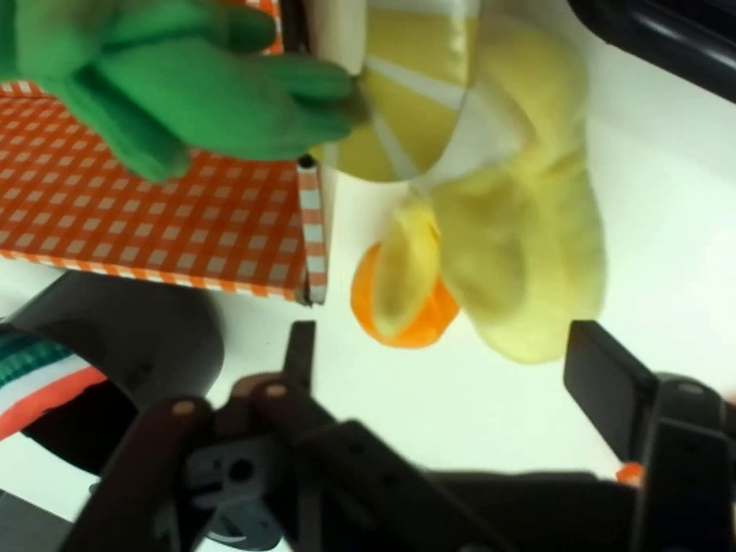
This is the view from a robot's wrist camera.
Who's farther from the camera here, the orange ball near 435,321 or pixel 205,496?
orange ball near 435,321
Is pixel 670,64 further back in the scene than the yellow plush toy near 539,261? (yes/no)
No
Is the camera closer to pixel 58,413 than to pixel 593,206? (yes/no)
No
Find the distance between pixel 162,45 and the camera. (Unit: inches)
3.6
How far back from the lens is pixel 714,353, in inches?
10.1
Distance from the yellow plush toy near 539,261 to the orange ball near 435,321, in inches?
2.2
